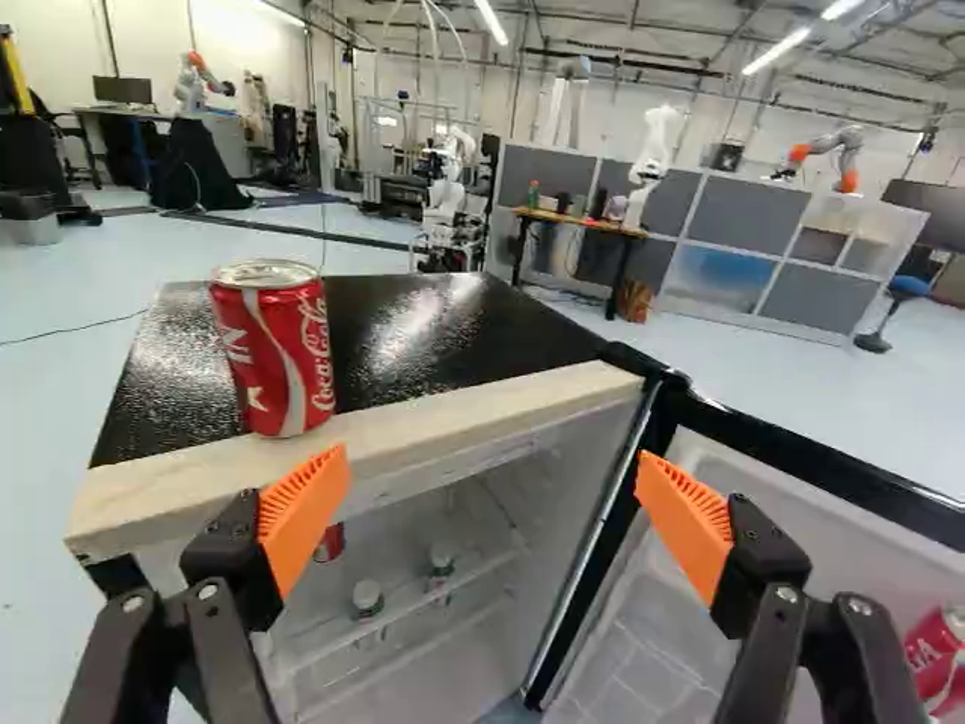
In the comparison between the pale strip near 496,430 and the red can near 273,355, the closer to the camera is the red can.
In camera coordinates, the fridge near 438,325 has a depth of 44 centimetres.
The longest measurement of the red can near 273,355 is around 11 centimetres.
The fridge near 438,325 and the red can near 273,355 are 24 centimetres apart.
